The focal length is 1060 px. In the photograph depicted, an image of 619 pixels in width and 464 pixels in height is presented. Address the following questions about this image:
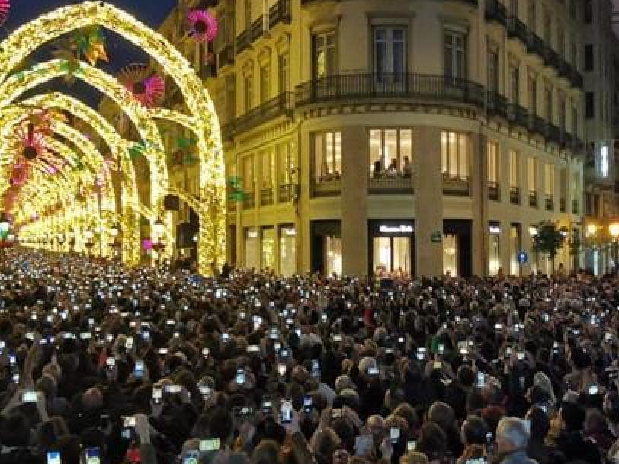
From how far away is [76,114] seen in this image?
41534 millimetres

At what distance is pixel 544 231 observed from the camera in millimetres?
47162

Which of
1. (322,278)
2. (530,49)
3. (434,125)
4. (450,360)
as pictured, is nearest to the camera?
(450,360)

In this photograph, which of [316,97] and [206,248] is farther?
[316,97]

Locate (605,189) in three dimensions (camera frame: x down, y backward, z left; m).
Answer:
(-2.84, -71.62, -19.56)

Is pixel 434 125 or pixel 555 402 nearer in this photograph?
pixel 555 402

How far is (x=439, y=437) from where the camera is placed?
860cm

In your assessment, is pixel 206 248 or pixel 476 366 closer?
pixel 476 366

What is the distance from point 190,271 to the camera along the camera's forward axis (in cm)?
3542

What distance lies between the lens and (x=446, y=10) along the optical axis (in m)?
39.8

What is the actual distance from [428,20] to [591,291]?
17145 mm

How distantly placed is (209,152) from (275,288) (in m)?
7.68

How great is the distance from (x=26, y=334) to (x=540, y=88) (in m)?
42.9

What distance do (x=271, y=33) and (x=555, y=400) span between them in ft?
117

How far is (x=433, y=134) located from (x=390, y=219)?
3501 millimetres

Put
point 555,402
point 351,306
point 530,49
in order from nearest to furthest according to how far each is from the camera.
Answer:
point 555,402 < point 351,306 < point 530,49

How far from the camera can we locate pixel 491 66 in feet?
146

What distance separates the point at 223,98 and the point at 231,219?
6527mm

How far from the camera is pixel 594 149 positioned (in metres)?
65.5

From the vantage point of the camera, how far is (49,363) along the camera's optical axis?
12.6 m

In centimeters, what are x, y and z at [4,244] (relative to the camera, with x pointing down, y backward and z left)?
(57, -4830, 1400)

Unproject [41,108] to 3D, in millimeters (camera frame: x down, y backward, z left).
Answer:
(-4618, -39265, 10015)

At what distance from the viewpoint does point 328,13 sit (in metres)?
39.5
